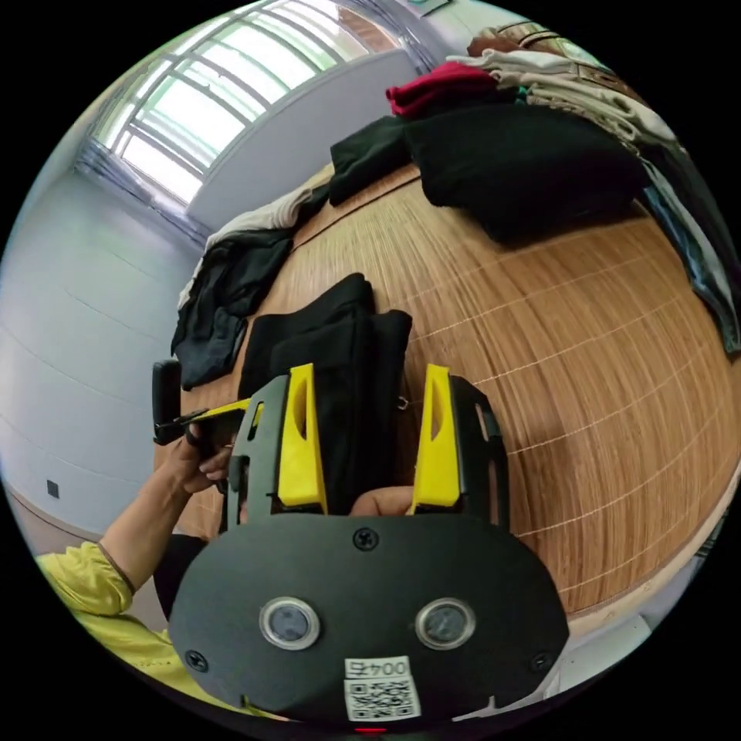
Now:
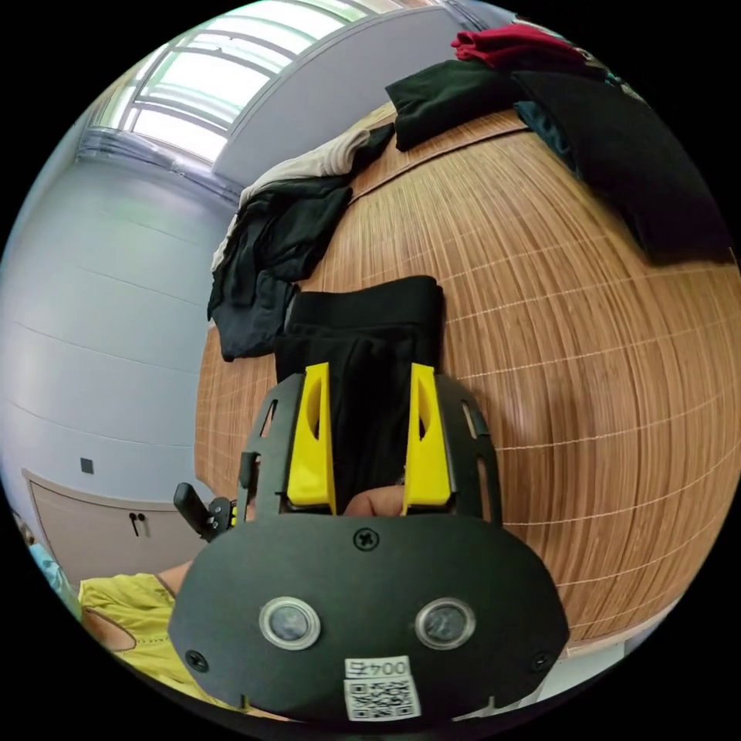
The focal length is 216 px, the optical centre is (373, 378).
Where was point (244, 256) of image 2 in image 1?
[206, 295]
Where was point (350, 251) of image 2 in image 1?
[285, 289]
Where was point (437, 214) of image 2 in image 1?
[344, 256]
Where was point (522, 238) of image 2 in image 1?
[395, 263]
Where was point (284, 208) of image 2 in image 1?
[240, 255]
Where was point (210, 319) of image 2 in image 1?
[173, 354]
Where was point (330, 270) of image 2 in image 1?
[270, 306]
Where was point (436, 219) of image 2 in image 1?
[343, 260]
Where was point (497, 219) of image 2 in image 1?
[382, 253]
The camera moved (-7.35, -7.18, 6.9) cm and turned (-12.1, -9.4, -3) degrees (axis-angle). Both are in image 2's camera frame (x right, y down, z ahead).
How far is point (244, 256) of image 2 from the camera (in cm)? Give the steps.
Same point in image 1: (206, 295)
Lens distortion: too large to triangulate
Depth ≈ 49.1 cm
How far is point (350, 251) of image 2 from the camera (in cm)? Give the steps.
Same point in image 1: (285, 289)
Lens distortion: too large to triangulate
Depth ≈ 34.7 cm
